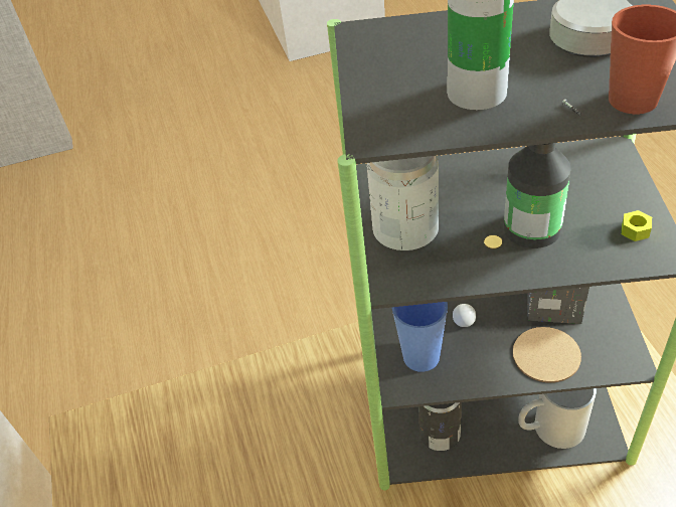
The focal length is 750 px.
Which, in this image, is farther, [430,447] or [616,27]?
[430,447]

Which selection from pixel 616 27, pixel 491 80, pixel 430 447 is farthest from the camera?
pixel 430 447

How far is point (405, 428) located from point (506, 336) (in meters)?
0.266

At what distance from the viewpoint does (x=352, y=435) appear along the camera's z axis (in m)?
1.252

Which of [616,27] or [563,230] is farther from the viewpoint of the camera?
[563,230]

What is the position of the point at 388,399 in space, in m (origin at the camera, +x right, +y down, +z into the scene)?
(0.070, 0.200, 1.031)

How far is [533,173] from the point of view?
2.732 feet

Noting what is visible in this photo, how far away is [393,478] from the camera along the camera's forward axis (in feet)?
3.884

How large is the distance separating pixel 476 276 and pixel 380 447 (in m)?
0.337

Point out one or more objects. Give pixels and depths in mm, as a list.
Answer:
- mug (559, 419): 1134 mm
- cup (420, 338): 988 mm
- ball (464, 315): 1080 mm
- can (584, 25): 768 mm

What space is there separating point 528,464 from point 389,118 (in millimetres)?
678

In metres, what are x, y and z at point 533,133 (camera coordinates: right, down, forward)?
(0.186, -0.114, 0.711)

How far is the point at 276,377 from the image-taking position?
1347 millimetres

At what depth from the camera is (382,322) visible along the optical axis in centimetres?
112.5

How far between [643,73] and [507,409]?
709mm

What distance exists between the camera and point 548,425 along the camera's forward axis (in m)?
1.160

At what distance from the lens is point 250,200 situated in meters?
2.730

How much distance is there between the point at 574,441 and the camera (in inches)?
46.32
